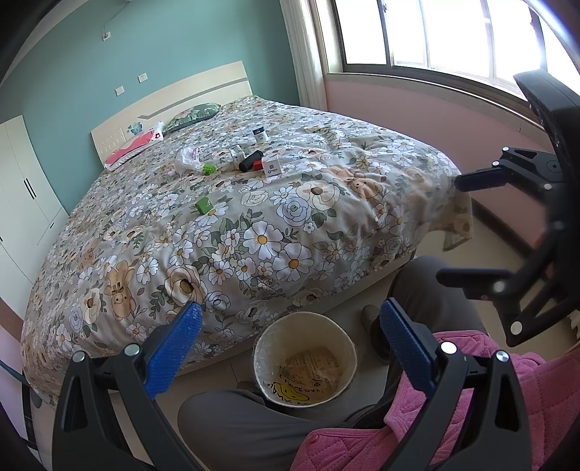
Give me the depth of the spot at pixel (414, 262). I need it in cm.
42.1 centimeters
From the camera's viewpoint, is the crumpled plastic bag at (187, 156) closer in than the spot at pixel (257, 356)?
Nope
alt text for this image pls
Wide-angle view of a bedroom with small items on a flower-patterned bed, a bin on the floor and black gripper parts in the foreground.
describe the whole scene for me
A bedroom seen through a wide-angle camera, with a large bed under a flowered cover and a handful of small items scattered on it. A round pale bin sits on the floor beside the bed, next to someone's legs in dark trousers. Black gripper parts frame the view, and there's a bright window on the right.
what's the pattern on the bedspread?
It has a floral print with large white and tan flowers and leaves on a grey-brown background.
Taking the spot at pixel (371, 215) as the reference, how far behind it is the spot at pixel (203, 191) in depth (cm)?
12.4 centimeters
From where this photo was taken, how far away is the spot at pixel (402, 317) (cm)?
9.1 centimeters
